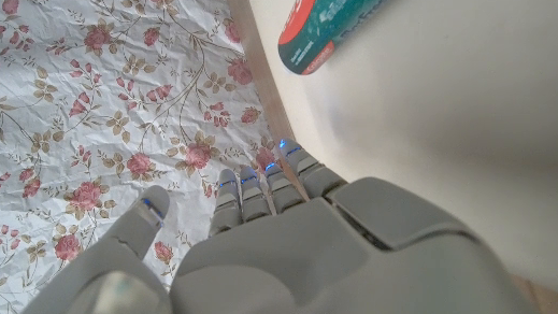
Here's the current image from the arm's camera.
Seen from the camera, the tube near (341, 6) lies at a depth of 4.5 inches.
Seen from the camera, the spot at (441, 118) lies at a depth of 4.7 inches.
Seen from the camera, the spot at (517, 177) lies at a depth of 3.9 inches.
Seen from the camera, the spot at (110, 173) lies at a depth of 18.6 inches.
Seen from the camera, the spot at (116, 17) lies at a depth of 20.0 inches.
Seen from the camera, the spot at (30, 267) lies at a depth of 17.0 inches.
